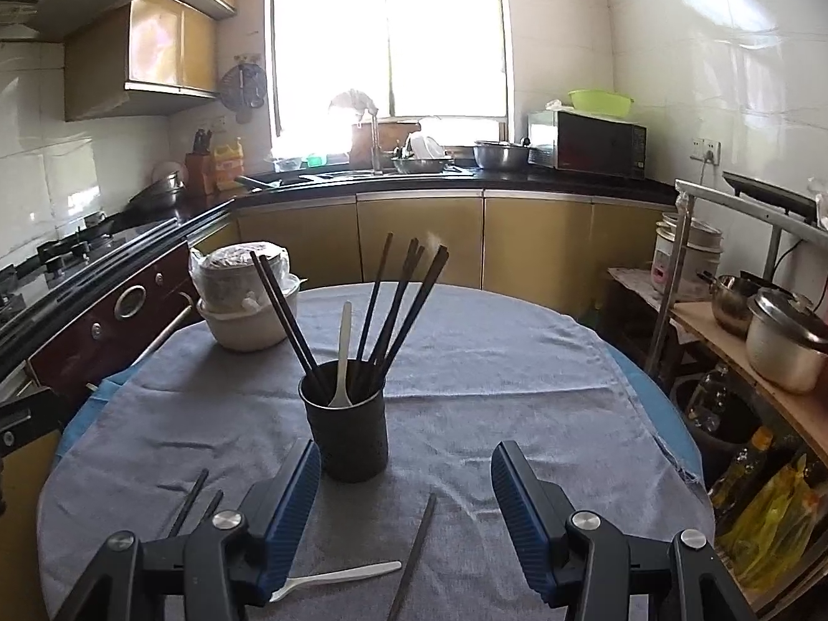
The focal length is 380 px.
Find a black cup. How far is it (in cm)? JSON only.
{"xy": [352, 435], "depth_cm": 33.9}
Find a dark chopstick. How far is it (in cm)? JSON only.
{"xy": [428, 511], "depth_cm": 33.6}
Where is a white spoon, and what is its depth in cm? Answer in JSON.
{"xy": [341, 365], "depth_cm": 37.0}
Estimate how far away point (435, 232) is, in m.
1.259
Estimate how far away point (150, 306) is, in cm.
71.1
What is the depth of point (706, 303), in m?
0.765
